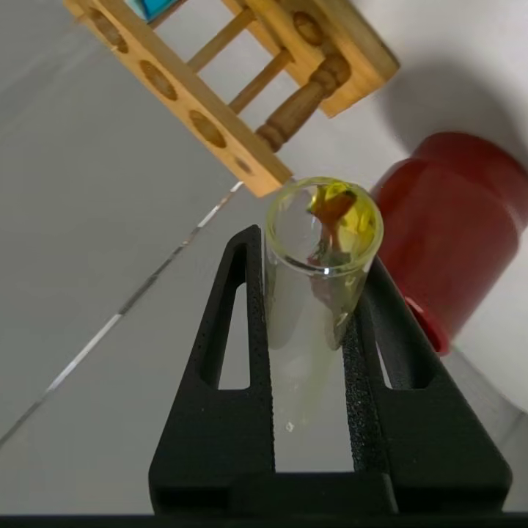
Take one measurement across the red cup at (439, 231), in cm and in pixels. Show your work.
Actual size ≈ 7.3 cm
Edge pixels: (375, 187), (501, 273)
Size in the image = sqrt((501 - 375)^2 + (273 - 187)^2) = 153 px
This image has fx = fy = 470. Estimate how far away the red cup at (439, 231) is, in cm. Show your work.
Distance = focal length * actual size / size in the image = 470 * 7.3 / 153 = 22.4 cm
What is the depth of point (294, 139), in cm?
38.2
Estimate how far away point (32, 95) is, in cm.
38.7
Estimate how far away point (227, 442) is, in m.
0.073
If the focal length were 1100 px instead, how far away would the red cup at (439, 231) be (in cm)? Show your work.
Distance = focal length * actual size / size in the image = 1100 * 7.3 / 153 = 52.5 cm
